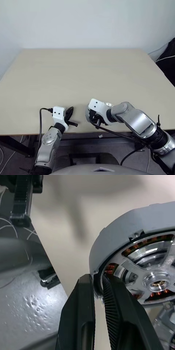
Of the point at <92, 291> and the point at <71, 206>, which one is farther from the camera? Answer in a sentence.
Of the point at <71, 206> and the point at <92, 291>, the one farther from the camera is the point at <71, 206>.
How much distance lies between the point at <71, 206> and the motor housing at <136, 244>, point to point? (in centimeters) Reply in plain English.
Straight-line distance, the point at <71, 206> to the motor housing at <136, 244>: 10.9 centimeters.
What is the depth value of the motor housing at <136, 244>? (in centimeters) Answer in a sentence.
The range from the camera to the motor housing at <136, 244> is 8.4 centimeters.
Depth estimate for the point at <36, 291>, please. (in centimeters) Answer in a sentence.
Looking through the camera, the point at <36, 291> is about 85.2 centimeters away.
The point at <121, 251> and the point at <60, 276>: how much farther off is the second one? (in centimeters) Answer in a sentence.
Compared with the point at <121, 251>, the point at <60, 276> is farther from the lens by 7.8 centimeters.
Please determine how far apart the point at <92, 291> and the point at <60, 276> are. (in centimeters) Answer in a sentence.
The real-world distance between the point at <92, 291> and the point at <60, 276> is approximately 9.5 centimeters.
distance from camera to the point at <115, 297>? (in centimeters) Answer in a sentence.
The scene depth at the point at <115, 297> is 7.0 centimeters.
